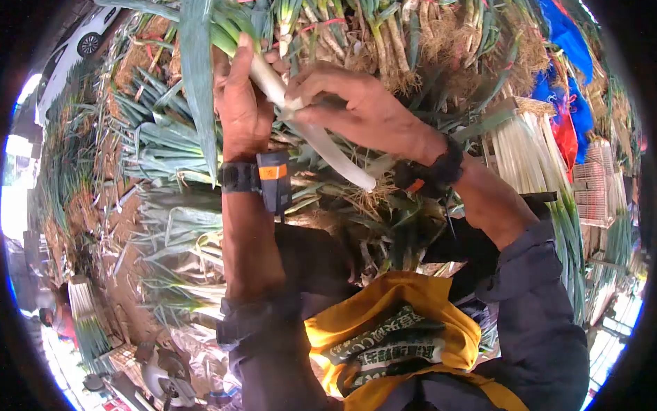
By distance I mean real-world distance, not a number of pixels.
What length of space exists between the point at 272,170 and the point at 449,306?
385 millimetres

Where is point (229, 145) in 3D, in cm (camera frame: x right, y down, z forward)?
(-11.9, -7.1, 23.2)

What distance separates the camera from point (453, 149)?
25.73 inches

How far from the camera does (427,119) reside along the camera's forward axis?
28.69 inches

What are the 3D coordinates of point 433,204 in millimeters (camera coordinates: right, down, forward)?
(325, -3, 609)

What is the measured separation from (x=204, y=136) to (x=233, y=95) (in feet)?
0.350

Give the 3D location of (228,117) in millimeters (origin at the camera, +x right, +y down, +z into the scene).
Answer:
(-117, -102, 219)

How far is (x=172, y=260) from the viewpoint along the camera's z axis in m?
0.766

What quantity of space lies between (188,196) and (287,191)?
2.183 ft

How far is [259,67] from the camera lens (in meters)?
0.217

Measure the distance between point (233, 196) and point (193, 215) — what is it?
0.560m

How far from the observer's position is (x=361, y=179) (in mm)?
377

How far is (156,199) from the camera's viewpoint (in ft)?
2.364

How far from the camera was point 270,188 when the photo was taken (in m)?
0.239

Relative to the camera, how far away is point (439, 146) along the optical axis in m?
0.206

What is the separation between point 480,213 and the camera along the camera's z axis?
0.234 metres

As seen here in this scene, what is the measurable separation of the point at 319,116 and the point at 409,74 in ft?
1.768
